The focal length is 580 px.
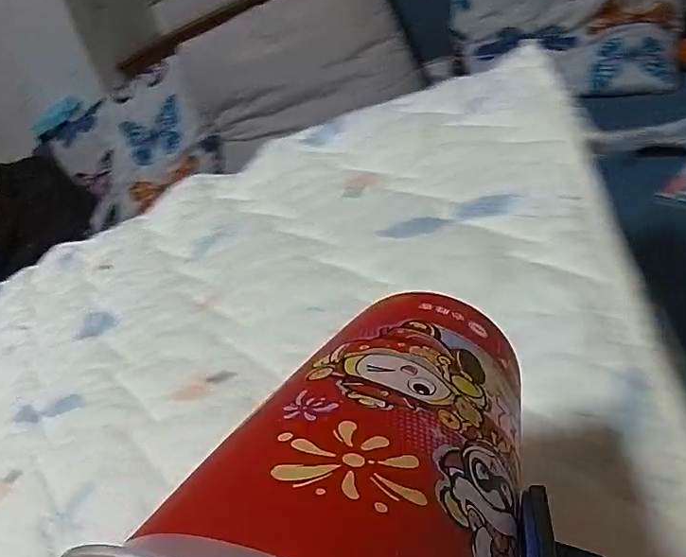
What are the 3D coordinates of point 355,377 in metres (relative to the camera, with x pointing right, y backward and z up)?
(0.002, -0.118, -0.020)

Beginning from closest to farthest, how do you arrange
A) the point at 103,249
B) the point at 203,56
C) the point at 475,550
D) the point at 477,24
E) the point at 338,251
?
the point at 475,550 < the point at 338,251 < the point at 103,249 < the point at 477,24 < the point at 203,56

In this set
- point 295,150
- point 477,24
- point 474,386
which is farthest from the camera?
point 477,24

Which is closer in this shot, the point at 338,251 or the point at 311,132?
the point at 338,251

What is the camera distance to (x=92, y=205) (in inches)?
69.62

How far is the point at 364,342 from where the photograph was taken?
0.440ft

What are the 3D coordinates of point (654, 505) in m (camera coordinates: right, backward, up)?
(0.099, -0.160, -0.074)

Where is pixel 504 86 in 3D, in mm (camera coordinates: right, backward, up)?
(125, -453, 162)

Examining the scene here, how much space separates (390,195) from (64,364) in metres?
0.289

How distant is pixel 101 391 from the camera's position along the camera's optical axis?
1.226ft

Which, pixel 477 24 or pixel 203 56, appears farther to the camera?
pixel 203 56

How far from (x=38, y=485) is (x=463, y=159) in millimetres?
363

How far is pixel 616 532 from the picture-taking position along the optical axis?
15.9 cm

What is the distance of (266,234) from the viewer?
446mm

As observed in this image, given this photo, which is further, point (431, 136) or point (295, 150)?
point (295, 150)

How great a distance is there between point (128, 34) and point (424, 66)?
4.258 ft

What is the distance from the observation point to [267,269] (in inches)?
15.76

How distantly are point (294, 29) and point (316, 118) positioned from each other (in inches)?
10.07

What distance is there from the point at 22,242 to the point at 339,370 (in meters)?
1.998

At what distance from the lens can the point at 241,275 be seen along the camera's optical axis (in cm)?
41.1

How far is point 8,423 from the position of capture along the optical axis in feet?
1.347

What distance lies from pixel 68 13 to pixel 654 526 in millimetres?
2188

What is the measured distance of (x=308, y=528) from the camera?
0.076 meters
